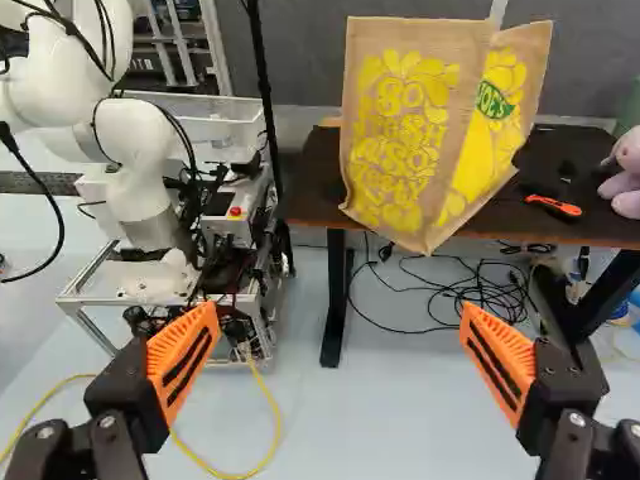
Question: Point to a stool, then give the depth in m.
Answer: I can't answer that: there isn't a stool in the photo.

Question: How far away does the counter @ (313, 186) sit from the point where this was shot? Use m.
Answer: Its depth is about 0.698 metres.

